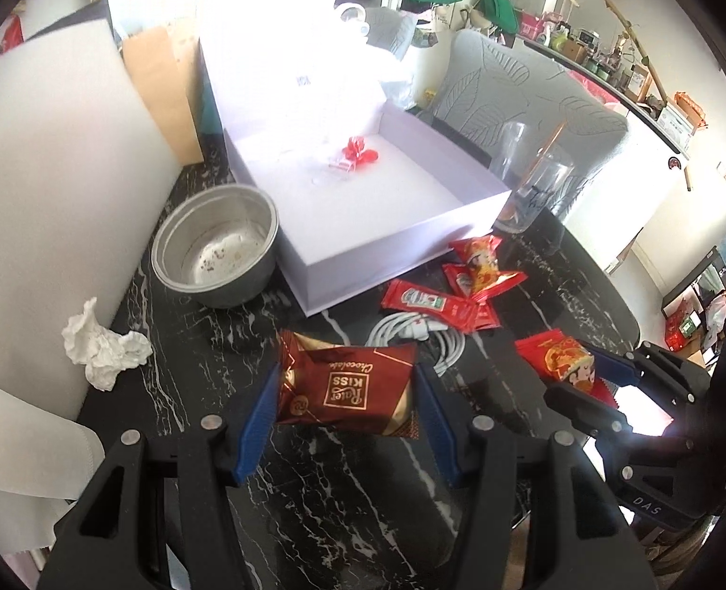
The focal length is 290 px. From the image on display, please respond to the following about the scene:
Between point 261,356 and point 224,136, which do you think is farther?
point 224,136

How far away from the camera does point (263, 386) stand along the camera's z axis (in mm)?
96

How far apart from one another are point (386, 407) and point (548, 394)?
97 mm

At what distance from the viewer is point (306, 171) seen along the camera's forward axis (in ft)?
1.012

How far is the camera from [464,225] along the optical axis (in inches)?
9.88

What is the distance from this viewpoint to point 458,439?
0.073 m

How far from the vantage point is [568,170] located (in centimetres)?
21.3

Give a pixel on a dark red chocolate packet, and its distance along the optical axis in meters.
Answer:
(346,385), 0.113 meters

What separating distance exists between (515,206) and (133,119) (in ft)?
1.391

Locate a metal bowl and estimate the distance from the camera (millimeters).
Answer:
(216, 243), 233 millimeters

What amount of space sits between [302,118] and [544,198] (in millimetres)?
292

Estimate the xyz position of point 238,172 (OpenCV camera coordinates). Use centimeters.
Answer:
(-12.7, -12.5, 25.8)

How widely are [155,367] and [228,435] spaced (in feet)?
0.521

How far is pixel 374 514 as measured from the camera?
0.487 feet

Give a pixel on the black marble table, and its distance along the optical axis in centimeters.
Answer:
(311, 503), 14.8 centimeters

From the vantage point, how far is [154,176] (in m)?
0.239

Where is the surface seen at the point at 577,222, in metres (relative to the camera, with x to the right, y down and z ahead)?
(0.454, -0.147, 0.473)

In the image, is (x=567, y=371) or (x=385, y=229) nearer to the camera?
(x=567, y=371)

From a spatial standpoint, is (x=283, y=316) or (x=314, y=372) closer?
(x=314, y=372)

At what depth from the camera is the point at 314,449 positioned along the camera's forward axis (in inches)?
6.61
